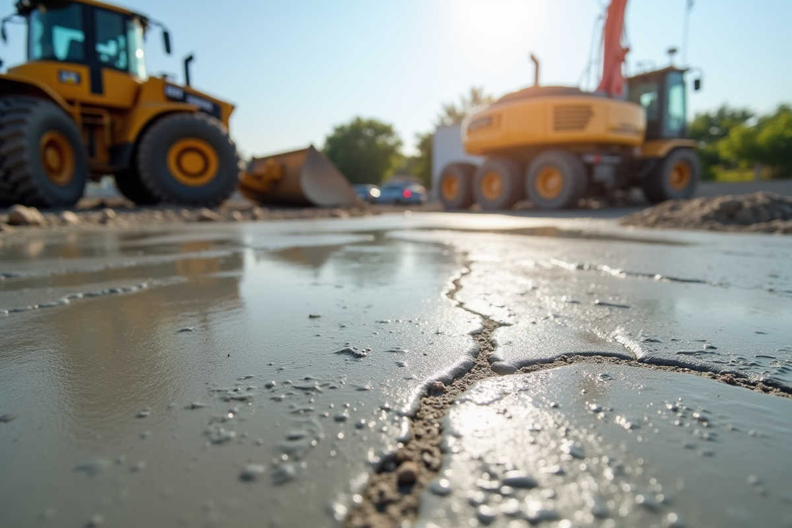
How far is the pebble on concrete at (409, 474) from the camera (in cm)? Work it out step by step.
Opposite edges: (408, 460), (408, 484)
True size ≈ 2.8 cm
Apparent size = 484 − 460 = 24 px
Focal length ≈ 460 px
Depth = focal length × true size / apparent size = 460 × 2.8 / 24 = 53.7 cm
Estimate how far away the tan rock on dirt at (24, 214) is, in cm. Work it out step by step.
Opposite edges: (7, 221), (46, 221)
True size ≈ 34.5 cm
Apparent size = 46 − 7 = 39 px
Depth = focal length × true size / apparent size = 460 × 34.5 / 39 = 406.9 cm
